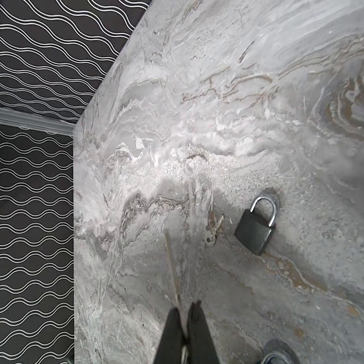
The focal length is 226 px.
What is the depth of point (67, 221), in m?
0.80
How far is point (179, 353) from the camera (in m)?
0.07
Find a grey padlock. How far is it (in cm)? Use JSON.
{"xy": [254, 229], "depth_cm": 20.7}
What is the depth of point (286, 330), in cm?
19.2
